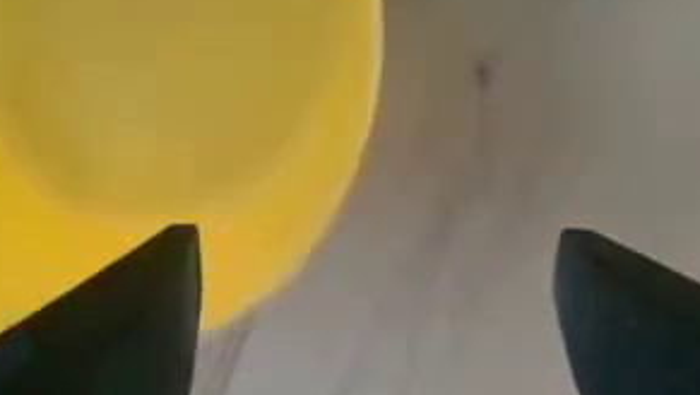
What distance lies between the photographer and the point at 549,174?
19.1 centimetres

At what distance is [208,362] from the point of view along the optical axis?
8.27 inches

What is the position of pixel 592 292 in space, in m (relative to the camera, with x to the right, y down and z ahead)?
(0.030, 0.011, 0.099)

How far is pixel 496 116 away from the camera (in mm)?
191

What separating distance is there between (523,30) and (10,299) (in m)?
0.140

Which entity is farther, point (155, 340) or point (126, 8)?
point (126, 8)

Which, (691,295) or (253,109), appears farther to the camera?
(253,109)

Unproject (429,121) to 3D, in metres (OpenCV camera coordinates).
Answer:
(0.019, -0.019, 0.194)

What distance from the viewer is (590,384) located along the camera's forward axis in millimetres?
101

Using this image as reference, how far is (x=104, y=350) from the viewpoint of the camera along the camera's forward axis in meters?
0.069

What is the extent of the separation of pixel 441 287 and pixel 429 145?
35 millimetres

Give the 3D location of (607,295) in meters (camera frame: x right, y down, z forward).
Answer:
(0.030, 0.011, 0.095)

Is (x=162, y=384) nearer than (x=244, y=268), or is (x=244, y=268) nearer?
(x=162, y=384)

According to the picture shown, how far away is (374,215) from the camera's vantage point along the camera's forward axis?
19.9cm

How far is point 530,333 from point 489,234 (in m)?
0.026

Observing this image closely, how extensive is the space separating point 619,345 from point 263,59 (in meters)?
0.124

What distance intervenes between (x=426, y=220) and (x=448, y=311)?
0.023 meters

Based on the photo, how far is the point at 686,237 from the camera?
0.188 m

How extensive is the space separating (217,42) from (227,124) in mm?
21

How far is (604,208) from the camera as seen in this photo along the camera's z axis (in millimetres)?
190

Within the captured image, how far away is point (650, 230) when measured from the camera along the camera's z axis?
18.9cm
